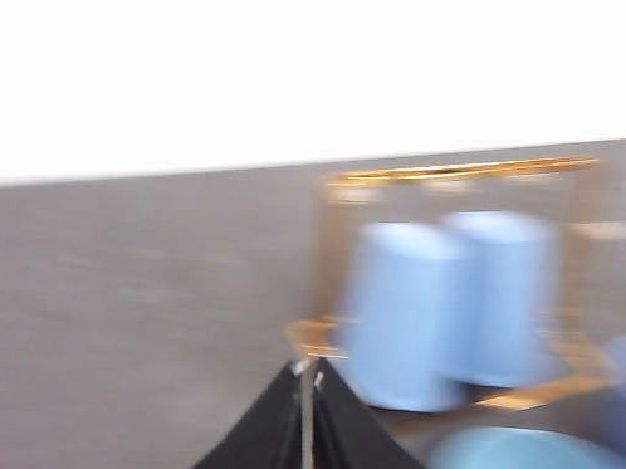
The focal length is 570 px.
From the camera, how far is point [419, 67], in millimeters? A rough figure will do. Just the number. 823
what is distance of point [115, 112] to the camera
Report lengths in millimeters. A rough figure will do. Just the number. 714
What's the depth of point [490, 52] in this frame, in millimeters? A rough figure will do. Just the number. 849
Quick one: depth of point [492, 4], in millimeters? A rough figure will do. Just the number. 814
